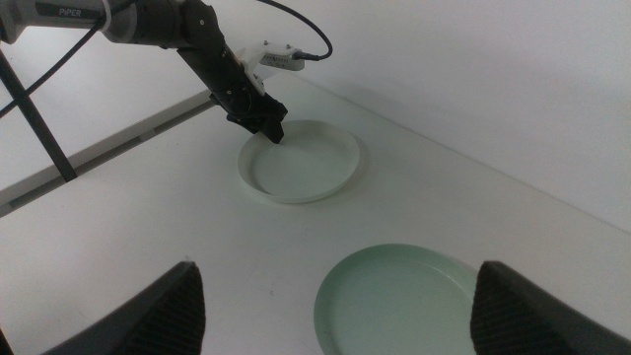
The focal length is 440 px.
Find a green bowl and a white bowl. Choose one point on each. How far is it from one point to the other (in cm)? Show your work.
Green bowl: pixel (400, 295), depth ≈ 50.3 cm
White bowl: pixel (300, 162), depth ≈ 68.2 cm
Difference across the image ≈ 19.6 cm
Depth difference = 68.2 - 50.3 = 17.9 cm
Straight-line distance = √(difference across the image² + depth difference²) = √(19.6² + 17.9²) = 26.5 cm
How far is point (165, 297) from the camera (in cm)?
9.4
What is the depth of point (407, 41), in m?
0.647
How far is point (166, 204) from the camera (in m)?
0.628
